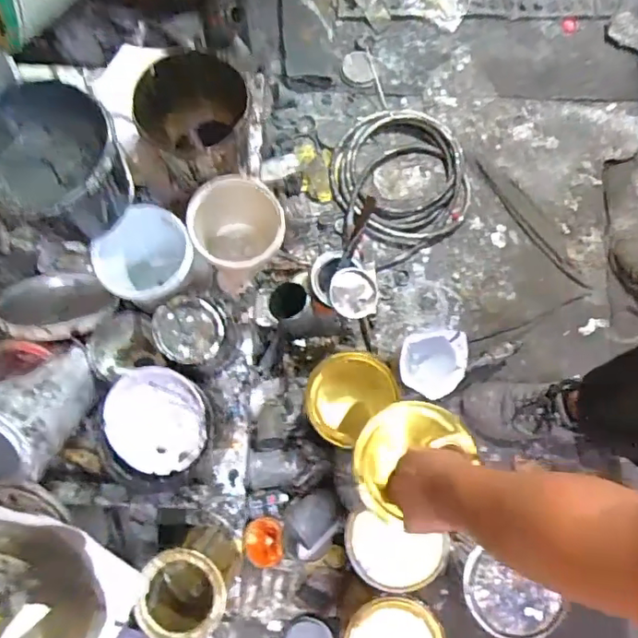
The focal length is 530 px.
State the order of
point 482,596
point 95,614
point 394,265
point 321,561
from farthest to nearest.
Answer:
point 394,265, point 321,561, point 482,596, point 95,614

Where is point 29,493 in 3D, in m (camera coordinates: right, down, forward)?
(-0.231, 0.140, 0.426)

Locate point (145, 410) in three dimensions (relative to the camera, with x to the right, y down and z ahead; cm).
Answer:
(-14.8, 7.8, 45.6)

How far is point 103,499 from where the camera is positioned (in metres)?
0.472

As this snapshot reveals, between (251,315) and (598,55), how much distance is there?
1255 mm

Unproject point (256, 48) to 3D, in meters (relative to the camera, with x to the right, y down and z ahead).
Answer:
(-0.129, -0.561, 1.106)

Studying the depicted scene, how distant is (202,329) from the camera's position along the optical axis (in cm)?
52.2

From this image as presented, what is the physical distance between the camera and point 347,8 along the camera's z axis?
133.7 cm

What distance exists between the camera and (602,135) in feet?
4.202

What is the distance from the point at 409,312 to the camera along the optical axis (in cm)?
119.1

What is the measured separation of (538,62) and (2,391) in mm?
1392

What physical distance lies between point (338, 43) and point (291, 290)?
27.09 inches

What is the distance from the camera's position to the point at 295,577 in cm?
109.9

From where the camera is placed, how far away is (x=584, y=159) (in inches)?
49.79

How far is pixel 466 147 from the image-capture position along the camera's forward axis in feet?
4.179

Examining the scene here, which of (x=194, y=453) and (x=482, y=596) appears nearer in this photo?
(x=194, y=453)

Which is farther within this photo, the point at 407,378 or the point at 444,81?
the point at 444,81

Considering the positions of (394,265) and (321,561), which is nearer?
(321,561)

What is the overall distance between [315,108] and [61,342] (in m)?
0.980

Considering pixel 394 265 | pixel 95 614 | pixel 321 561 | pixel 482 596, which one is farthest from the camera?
pixel 394 265

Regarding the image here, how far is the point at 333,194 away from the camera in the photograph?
1229mm

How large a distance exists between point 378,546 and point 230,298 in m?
0.528

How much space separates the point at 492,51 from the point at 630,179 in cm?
45.7
